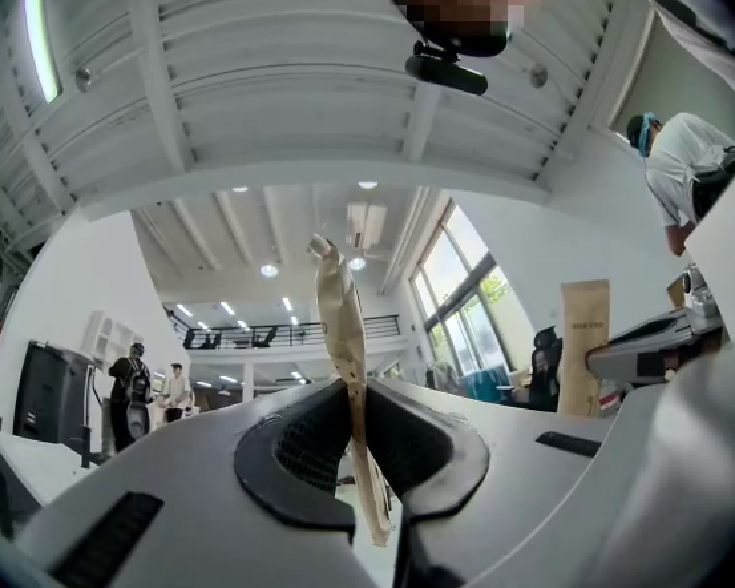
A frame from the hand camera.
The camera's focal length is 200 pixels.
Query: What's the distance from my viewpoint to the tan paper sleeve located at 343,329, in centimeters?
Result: 9.0 cm
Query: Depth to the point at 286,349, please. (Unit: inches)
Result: 224.3 in
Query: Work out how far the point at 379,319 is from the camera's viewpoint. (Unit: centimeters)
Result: 677.6 cm
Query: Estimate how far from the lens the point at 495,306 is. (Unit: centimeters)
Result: 338.8 cm
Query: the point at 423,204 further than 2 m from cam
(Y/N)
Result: Y
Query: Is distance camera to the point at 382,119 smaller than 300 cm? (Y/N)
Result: Y
